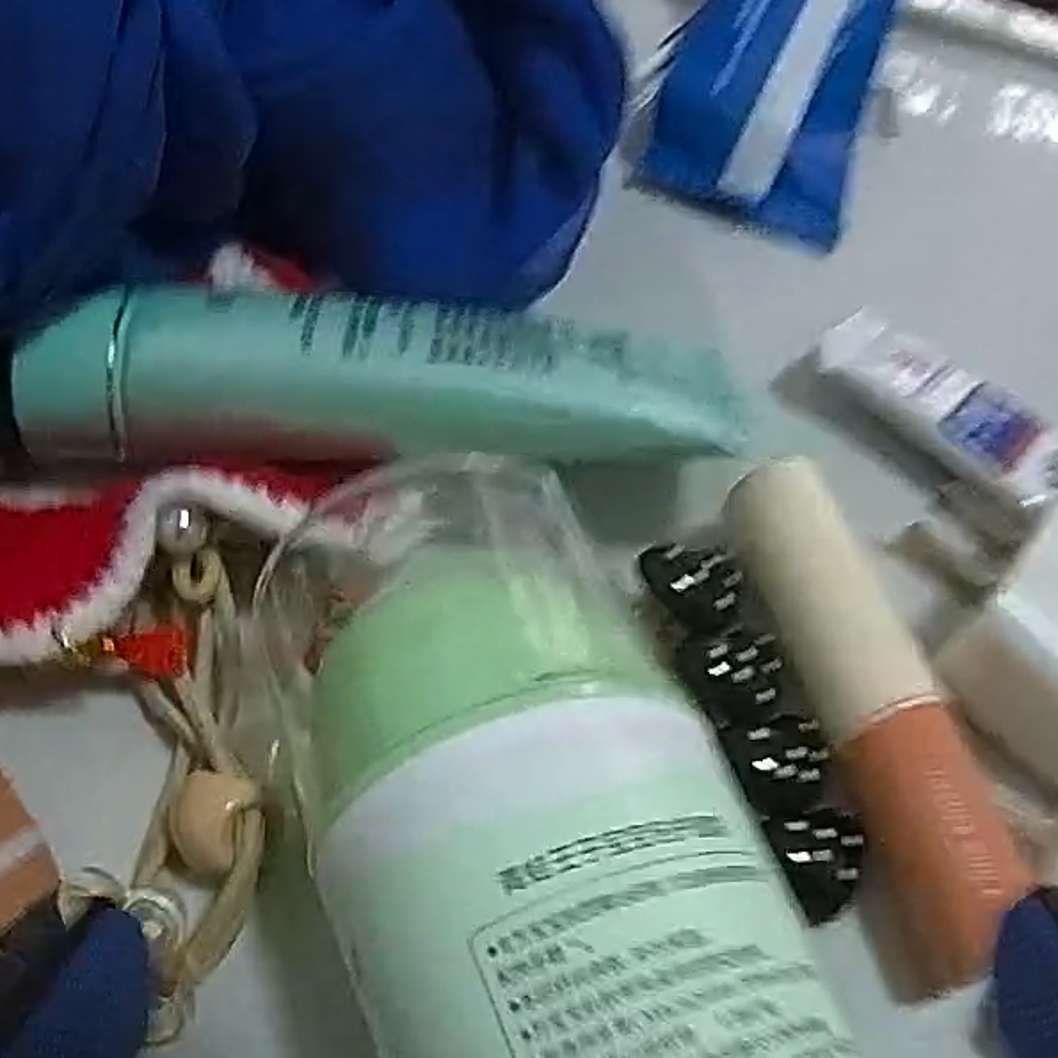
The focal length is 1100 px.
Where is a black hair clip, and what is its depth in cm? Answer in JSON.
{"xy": [760, 724], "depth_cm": 15.2}
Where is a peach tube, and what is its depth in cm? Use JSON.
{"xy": [875, 706], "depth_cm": 14.7}
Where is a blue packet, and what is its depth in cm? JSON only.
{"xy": [777, 66], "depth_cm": 21.3}
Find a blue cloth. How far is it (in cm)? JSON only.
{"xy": [200, 48], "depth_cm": 14.1}
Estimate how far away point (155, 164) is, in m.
0.146
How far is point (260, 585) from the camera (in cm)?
14.7
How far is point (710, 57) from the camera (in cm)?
21.3
